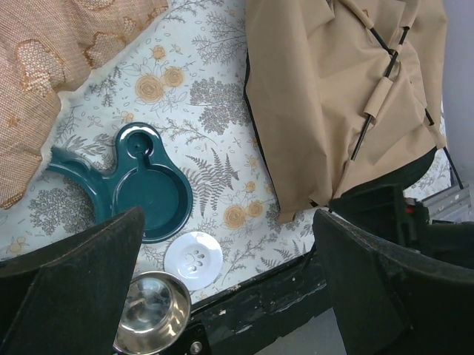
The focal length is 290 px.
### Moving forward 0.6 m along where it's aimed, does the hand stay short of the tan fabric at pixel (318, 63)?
no

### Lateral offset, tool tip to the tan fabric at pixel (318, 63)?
Around 13.7 cm right.

